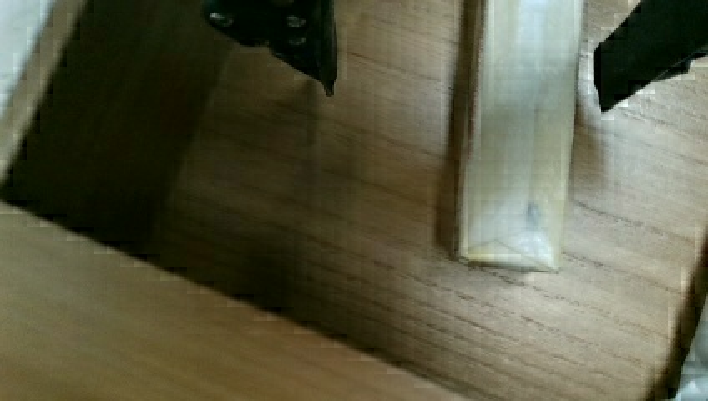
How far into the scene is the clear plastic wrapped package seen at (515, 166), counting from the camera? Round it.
In this image, the depth of the clear plastic wrapped package seen at (515, 166) is roughly 0.16 metres.

